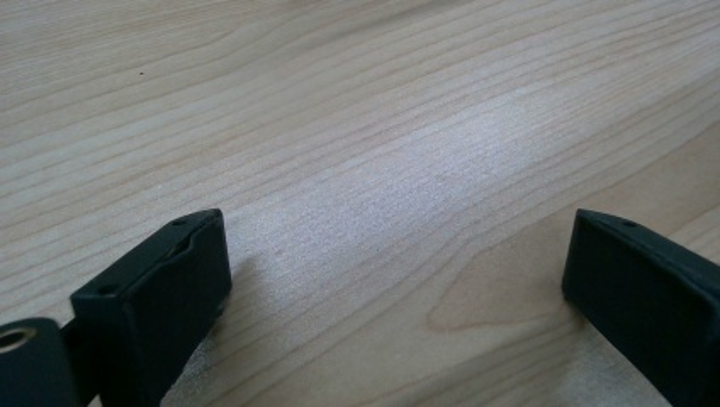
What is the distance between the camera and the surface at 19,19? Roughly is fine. Its depth is about 147 mm.
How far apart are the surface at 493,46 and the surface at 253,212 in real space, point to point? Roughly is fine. That's roughly 109 mm.
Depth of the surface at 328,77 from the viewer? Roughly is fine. I'd estimate 134 mm.
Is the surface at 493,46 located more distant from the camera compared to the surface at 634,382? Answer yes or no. yes
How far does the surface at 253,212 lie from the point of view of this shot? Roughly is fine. Looks like 109 mm.
